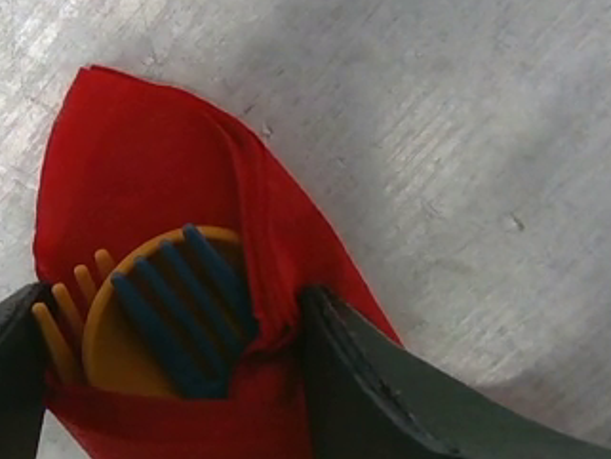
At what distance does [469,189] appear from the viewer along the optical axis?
148 millimetres

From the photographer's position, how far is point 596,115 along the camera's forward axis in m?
0.145

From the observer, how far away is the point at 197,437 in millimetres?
139

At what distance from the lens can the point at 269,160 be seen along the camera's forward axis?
14.0 cm

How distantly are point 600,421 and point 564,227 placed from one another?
0.046 metres

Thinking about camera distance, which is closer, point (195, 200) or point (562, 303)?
point (195, 200)

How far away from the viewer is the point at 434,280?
0.155 meters

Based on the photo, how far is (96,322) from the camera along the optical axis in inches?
5.22

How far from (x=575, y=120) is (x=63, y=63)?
96mm

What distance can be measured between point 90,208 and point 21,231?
20 mm

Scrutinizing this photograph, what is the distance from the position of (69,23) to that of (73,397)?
69mm

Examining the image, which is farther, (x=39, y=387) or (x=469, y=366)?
(x=469, y=366)

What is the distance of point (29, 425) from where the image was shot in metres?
0.123

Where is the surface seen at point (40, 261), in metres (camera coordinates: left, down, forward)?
(0.052, 0.006, 0.142)

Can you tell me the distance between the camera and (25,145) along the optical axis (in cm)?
14.0

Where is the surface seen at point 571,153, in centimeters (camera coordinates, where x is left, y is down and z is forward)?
(-4.9, -1.4, 14.7)

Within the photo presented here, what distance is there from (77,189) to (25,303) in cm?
2.4

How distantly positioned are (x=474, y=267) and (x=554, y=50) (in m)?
0.043

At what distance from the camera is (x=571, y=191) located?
0.150m

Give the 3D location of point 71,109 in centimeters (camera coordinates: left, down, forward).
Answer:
(4.4, -2.2, 13.5)

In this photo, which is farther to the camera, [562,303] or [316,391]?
[562,303]
